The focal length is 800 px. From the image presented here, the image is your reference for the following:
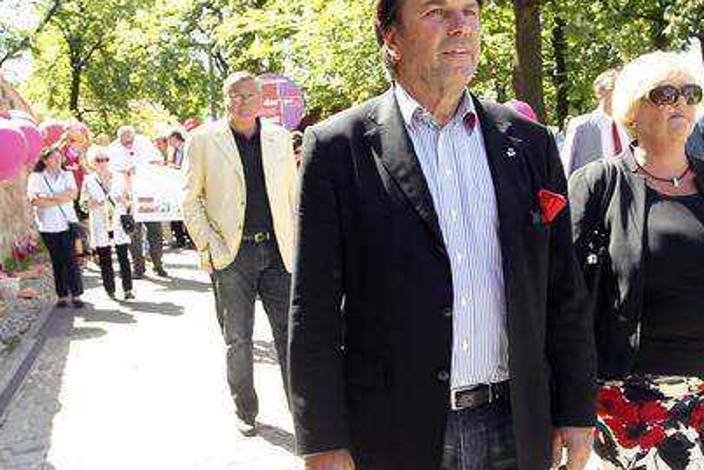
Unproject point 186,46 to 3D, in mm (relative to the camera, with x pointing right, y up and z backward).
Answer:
(-6373, 7245, -30500)

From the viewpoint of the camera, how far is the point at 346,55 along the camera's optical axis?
20.5 metres

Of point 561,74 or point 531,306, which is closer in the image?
point 531,306

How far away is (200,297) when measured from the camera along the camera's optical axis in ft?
35.2

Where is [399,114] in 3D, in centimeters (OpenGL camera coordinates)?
(12, 31, -207)

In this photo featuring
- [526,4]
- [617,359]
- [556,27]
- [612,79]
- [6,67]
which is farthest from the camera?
[6,67]

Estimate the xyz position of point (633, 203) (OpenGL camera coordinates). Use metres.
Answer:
(0.98, 0.11, -2.79)

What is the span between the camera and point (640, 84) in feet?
9.29

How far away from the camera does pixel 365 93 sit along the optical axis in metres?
21.8

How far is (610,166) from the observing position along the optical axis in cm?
289

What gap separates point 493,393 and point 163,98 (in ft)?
119

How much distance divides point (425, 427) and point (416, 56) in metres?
0.93

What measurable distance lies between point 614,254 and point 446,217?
100 cm

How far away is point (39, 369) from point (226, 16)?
77.4 ft

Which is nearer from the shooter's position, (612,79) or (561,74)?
(612,79)

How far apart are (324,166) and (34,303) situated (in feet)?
33.0

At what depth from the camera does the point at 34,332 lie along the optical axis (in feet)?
29.4

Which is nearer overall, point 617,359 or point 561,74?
point 617,359

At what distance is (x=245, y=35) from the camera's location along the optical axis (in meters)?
28.5

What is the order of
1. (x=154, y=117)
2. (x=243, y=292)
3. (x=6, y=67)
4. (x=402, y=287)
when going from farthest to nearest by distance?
(x=154, y=117) > (x=6, y=67) > (x=243, y=292) > (x=402, y=287)

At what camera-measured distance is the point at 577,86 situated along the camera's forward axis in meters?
23.5

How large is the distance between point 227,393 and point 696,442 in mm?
4184

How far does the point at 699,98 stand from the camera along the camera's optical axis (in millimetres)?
2765
